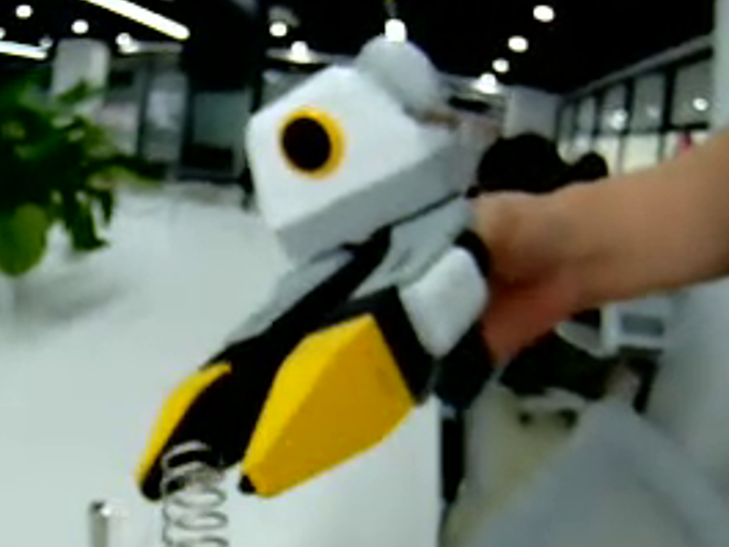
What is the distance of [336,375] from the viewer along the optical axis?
0.441 ft

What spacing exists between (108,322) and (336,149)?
0.54 m

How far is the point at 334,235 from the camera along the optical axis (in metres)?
0.23

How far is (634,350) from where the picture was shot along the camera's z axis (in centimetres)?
217.7

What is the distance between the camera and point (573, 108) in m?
6.14

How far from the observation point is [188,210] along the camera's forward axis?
1630 mm

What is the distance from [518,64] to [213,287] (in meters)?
6.04

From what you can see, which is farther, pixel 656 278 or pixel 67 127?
pixel 67 127

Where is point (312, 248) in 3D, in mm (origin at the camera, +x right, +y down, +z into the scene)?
(-21, -10, 235)

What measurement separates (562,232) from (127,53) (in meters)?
5.81

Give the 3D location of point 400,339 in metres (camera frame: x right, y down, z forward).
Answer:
(0.010, 0.017, 0.154)

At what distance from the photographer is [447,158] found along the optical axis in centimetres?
22.2

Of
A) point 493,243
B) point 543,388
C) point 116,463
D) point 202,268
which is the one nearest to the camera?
point 493,243

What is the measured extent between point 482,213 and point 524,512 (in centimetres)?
19.7

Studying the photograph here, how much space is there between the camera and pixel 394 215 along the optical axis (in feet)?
0.71

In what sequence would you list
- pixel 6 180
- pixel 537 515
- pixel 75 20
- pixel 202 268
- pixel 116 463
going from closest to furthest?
pixel 537 515 < pixel 116 463 < pixel 6 180 < pixel 202 268 < pixel 75 20

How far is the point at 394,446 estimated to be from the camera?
51.0 cm

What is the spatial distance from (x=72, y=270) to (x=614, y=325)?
190.2 centimetres

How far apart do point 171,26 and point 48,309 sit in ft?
17.61

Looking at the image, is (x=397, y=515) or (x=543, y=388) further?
(x=543, y=388)

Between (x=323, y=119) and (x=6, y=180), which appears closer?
(x=323, y=119)

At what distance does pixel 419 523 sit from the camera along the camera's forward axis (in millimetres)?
398

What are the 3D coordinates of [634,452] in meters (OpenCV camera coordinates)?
(0.156, 0.089, 0.291)
